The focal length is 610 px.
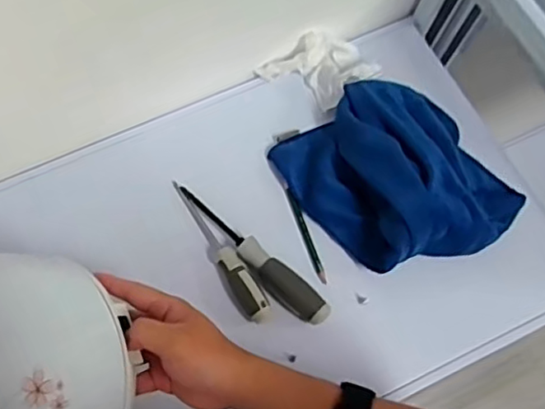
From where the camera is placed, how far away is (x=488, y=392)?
1958mm

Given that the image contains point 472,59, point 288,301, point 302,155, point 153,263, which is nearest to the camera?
point 288,301

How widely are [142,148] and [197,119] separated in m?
0.080

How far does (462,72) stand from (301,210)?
0.666m

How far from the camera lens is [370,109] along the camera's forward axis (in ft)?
2.365

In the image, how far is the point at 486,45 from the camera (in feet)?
3.893

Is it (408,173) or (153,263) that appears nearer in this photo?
(408,173)

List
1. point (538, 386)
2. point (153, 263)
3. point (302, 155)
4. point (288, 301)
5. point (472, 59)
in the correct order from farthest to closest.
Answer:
point (538, 386) > point (472, 59) > point (153, 263) > point (302, 155) > point (288, 301)

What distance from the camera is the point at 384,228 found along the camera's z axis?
2.199 ft

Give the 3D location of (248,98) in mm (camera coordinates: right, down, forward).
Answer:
(-35, -129, 782)

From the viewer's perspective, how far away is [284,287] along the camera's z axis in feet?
2.097

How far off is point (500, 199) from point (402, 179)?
151mm

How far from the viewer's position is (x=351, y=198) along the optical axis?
708 millimetres

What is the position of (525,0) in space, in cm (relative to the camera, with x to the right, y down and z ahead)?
(28.1, -22.7, 76.6)

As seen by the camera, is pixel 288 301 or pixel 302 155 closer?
pixel 288 301

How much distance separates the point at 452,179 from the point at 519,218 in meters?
0.119

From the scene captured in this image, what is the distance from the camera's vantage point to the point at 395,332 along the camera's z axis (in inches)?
26.93

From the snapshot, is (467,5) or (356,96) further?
(467,5)

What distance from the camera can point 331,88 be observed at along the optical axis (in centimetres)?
76.5

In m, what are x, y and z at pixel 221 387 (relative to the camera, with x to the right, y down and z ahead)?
(-0.041, 0.145, 0.464)

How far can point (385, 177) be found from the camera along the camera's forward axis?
68.2cm

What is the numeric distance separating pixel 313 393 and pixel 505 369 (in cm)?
157.9

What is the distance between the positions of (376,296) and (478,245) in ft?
0.403
